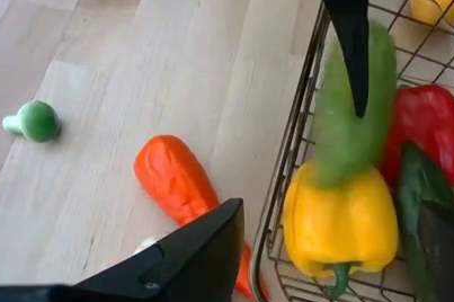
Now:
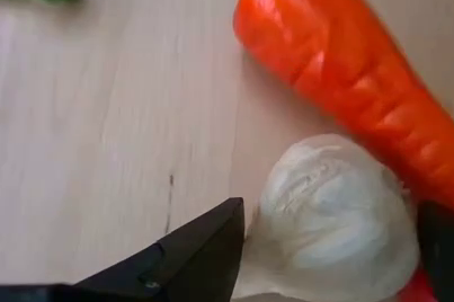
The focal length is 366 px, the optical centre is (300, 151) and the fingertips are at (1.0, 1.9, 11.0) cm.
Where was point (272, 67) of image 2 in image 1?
[149, 191]
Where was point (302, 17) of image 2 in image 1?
[163, 174]
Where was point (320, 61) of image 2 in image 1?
[167, 195]
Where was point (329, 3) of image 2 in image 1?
[177, 168]
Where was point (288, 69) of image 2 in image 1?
[155, 195]
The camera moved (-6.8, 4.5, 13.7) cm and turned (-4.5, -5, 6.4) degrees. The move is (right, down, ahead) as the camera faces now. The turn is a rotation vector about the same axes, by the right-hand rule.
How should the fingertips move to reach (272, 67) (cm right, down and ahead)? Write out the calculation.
Same point in image 1: (149, 191)
Lens distortion: small
Corrected for the turn = (149, 191) rotated by (4.5, 5, -6.4) degrees = (190, 176)
Parallax in y = 176 − 67 = 109 px
Pixels from centre = 176 − 151 = 25 px
Depth = (focal length × move down − pixels from centre × move ahead) ÷ parallax = (366 × 4.5 − 25 × 13.7) ÷ 109 = (1647 − 342.5) ÷ 109 = 1304.5 ÷ 109 = 12.0 cm
Right of the camera = (x − centre x) × depth ÷ focal length = (272 − 300) × 12.0 ÷ 366 = -0.9 cm
Down from the camera = (y − centre y) × depth ÷ focal length = (67 − 151) × 12.0 ÷ 366 = -2.8 cm
Offset = (right, down, depth) − fingertips = (-0.9, -2.8, 12.0) − (1.0, 1.9, 11.0) = (-1.9, -4.7, 1.0) cm
Between the fingers? no
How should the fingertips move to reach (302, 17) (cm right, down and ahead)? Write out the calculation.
Same point in image 1: (163, 174)
Lens distortion: small
Corrected for the turn = (163, 174) rotated by (4.5, 5, -6.4) degrees = (200, 158)
Parallax in y = 158 − 17 = 141 px
Pixels from centre = 158 − 151 = 7 px
Depth = (focal length × move down − pixels from centre × move ahead) ÷ parallax = (366 × 4.5 − 7 × 13.7) ÷ 141 = (1647 − 95.9) ÷ 141 = 1551.1 ÷ 141 = 11.0 cm
Right of the camera = (x − centre x) × depth ÷ focal length = (302 − 300) × 11.0 ÷ 366 = 0.1 cm
Down from the camera = (y − centre y) × depth ÷ focal length = (17 − 151) × 11.0 ÷ 366 = -4.0 cm
Offset = (right, down, depth) − fingertips = (0.1, -4.0, 11.0) − (1.0, 1.9, 11.0) = (-0.9, -5.9, 0.0) cm
Between the fingers? no
